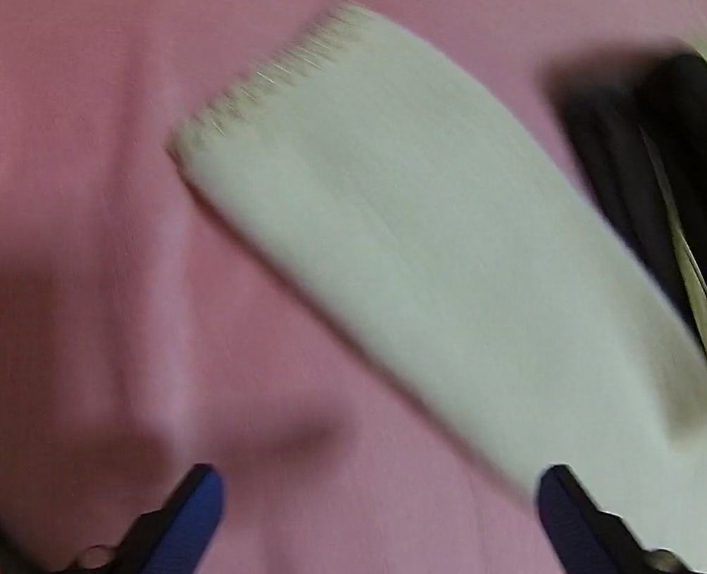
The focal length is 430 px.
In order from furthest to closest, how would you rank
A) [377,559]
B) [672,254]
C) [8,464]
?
[672,254], [377,559], [8,464]

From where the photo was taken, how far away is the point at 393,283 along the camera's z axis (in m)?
0.176

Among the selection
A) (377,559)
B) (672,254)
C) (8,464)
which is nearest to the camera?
(8,464)

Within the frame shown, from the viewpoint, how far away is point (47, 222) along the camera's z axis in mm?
135

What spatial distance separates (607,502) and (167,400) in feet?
0.829

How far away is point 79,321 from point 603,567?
0.172 m

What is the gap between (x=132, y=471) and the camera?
0.136 m

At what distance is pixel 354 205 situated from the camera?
174 millimetres

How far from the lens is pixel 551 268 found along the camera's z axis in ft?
0.684

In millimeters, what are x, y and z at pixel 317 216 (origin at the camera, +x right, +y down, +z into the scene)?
(-14, -28, 168)

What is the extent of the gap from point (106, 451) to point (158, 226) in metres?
0.085

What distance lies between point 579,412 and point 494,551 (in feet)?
0.292

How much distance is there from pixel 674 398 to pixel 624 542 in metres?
0.237

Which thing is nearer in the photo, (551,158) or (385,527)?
(385,527)

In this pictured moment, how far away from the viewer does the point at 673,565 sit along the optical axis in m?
0.051

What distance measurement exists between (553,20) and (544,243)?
0.195m

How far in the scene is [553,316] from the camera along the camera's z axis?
0.206 meters

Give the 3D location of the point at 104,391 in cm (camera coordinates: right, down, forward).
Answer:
(-9.1, 3.4, 13.6)

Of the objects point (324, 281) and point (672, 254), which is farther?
point (672, 254)

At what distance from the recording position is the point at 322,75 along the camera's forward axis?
17.6 centimetres

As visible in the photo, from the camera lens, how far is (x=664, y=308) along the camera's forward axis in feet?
0.734

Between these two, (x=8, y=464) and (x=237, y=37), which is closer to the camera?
(x=8, y=464)

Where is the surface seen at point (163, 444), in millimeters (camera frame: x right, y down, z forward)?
(-71, 56, 142)
